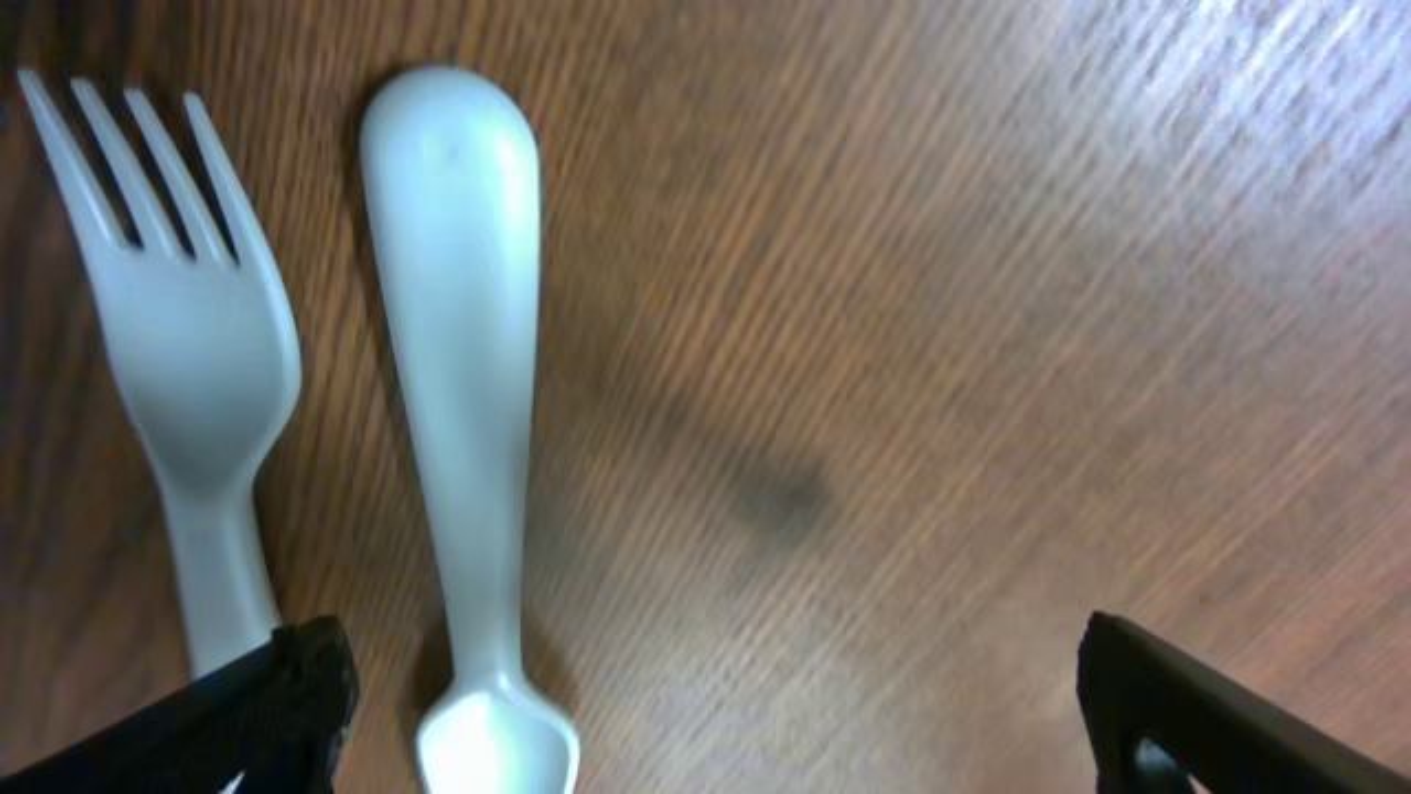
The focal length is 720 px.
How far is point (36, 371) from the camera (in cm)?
10.6
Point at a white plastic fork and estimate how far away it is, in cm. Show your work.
Pixel: (192, 307)
Edges: (112, 373), (292, 320)
Apparent size = √((292 − 112)² + (373 − 320)²) = 188 px
True size ≈ 2.7 cm
Depth = focal length × true size ÷ apparent size = 720 × 2.7 ÷ 188 = 10.3 cm
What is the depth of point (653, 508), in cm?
12.7
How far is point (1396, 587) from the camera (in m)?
0.152
